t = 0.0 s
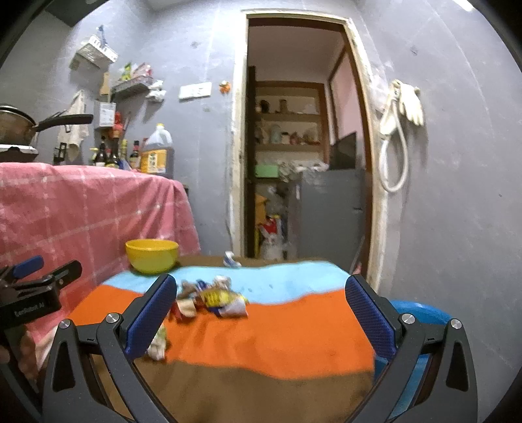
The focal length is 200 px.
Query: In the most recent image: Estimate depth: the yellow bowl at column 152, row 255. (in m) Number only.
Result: 0.39
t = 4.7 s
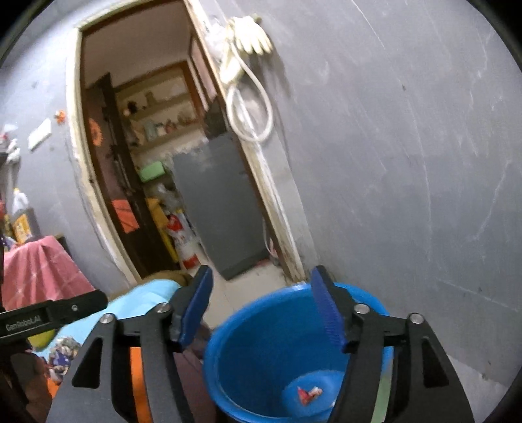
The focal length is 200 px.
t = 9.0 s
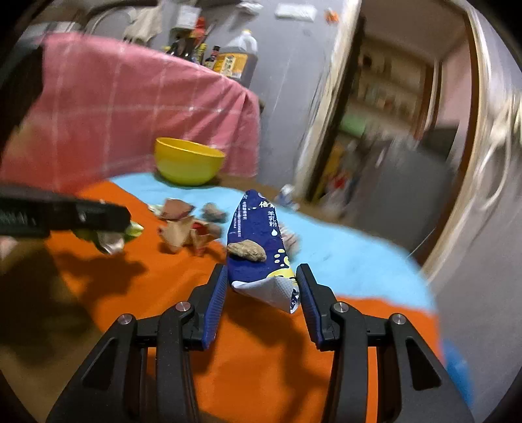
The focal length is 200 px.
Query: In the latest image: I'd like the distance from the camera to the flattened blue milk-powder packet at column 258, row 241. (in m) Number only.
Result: 0.14
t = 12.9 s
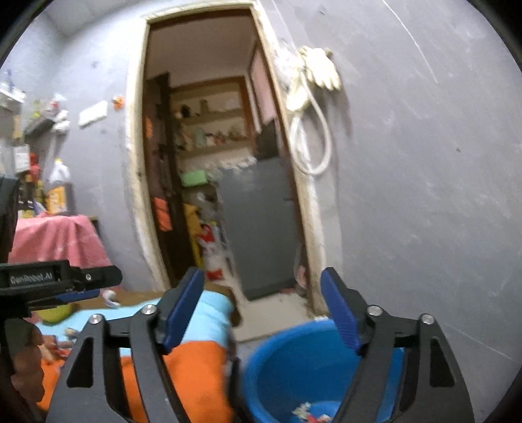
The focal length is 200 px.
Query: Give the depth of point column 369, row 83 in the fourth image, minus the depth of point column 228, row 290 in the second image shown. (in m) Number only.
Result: -0.73
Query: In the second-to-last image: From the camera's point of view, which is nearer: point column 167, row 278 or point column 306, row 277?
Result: point column 306, row 277
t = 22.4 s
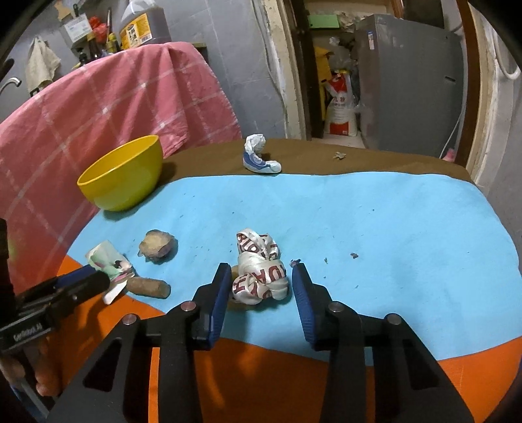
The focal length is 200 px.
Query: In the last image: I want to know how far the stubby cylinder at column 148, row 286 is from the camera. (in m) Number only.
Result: 0.13
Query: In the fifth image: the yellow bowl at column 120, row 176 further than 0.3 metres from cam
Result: No.
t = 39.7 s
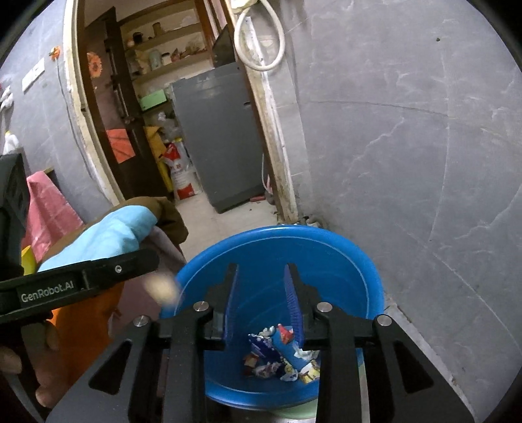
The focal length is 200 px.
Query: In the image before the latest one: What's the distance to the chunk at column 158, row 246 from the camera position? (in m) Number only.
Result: 0.15
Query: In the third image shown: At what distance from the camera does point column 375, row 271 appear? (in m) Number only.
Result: 0.21
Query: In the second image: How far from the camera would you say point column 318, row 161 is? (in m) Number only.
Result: 0.64
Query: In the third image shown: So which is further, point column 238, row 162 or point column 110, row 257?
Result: point column 238, row 162
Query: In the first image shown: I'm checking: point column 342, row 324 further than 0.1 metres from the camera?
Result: Yes.
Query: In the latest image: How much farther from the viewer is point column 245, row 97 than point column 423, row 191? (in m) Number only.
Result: 0.65
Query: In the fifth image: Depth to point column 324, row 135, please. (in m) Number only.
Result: 1.37
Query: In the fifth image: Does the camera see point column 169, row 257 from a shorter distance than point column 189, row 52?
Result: Yes.
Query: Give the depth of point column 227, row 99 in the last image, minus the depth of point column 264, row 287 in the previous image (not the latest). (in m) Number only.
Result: 0.84
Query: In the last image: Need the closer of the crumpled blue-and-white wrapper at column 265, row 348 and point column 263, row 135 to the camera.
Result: crumpled blue-and-white wrapper at column 265, row 348
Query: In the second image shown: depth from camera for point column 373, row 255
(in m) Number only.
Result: 0.55
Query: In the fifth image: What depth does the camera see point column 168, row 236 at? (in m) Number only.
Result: 0.16
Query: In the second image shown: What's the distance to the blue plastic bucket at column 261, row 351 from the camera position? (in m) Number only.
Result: 0.33
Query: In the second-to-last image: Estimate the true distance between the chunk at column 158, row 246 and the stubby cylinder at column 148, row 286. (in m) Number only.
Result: 0.04
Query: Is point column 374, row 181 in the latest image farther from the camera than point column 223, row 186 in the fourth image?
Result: No.
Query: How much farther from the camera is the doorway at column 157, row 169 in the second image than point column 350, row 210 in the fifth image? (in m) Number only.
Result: 1.52
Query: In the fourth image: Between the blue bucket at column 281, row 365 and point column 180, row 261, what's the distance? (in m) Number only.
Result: 1.40
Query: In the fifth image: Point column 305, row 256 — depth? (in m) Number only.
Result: 0.13
